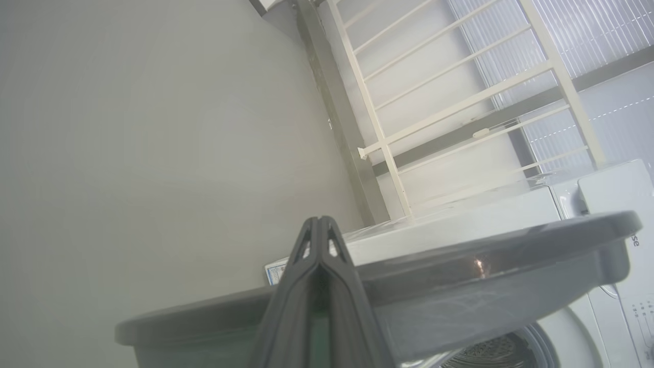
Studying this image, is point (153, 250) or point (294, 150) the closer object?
point (153, 250)

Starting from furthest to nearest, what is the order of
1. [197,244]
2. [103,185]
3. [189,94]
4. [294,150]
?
1. [294,150]
2. [189,94]
3. [197,244]
4. [103,185]

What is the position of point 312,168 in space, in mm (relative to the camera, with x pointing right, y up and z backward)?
(-74, 133, -1199)

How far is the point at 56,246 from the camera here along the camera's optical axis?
0.412m

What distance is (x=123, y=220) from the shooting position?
513 millimetres

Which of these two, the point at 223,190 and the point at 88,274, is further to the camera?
the point at 223,190

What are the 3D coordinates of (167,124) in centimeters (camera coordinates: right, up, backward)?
(-44.6, 19.7, -67.5)

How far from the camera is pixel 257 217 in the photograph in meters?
0.819

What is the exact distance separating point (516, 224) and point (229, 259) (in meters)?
0.660

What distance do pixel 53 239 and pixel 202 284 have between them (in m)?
0.296

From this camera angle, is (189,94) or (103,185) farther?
(189,94)

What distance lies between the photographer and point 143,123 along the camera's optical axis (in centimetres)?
62.1

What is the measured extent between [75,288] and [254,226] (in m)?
0.442

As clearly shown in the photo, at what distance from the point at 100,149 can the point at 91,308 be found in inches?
12.92

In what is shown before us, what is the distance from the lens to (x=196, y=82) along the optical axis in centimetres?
80.9

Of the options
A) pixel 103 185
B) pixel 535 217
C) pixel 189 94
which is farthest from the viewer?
pixel 189 94

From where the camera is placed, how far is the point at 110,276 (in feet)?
1.514

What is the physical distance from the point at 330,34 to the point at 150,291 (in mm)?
1506

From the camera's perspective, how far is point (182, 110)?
73.1 centimetres

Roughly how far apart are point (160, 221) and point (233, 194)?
234 mm

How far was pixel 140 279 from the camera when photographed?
1.644ft

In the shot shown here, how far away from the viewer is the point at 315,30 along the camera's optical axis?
4.923 feet

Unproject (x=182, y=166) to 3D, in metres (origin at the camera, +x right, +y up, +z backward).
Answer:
(-0.397, 0.080, -0.669)
